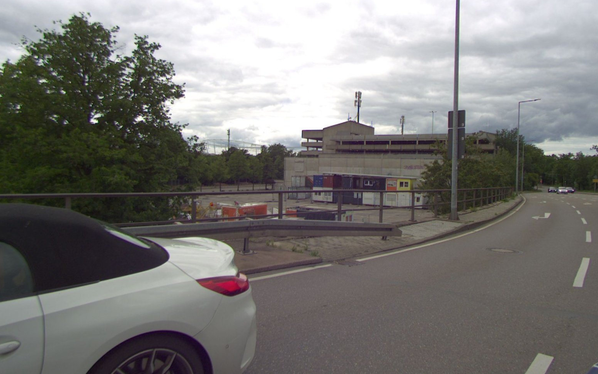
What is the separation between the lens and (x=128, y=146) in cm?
1635

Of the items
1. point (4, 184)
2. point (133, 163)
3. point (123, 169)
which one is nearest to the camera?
point (4, 184)

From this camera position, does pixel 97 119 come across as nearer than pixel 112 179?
No

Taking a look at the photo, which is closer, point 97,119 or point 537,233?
point 537,233

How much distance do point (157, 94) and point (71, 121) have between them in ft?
12.4

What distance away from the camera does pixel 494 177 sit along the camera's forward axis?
107ft

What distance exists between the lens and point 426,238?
999 centimetres

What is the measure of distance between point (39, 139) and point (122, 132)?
444cm

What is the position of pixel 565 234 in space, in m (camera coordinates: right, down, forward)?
(8.06, 1.37, 11.68)

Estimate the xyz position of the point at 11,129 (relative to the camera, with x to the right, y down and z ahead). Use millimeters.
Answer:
(-11689, -2254, 15483)

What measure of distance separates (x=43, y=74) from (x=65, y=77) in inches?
49.7

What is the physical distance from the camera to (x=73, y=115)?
1631cm

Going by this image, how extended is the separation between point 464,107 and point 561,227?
17.3 ft

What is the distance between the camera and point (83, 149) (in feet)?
46.3

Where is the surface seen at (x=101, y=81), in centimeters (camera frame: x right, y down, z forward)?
(-858, -441, 1653)

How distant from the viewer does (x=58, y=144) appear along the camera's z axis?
48.8 feet

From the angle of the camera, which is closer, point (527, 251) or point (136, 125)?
point (527, 251)

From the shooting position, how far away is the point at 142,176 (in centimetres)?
1831

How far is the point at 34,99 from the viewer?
48.8 feet

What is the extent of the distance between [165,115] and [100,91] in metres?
3.11

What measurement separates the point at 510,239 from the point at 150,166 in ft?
44.6

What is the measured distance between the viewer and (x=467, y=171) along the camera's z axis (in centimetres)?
3386

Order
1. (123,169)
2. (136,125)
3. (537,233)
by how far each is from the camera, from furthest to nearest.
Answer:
(136,125)
(123,169)
(537,233)
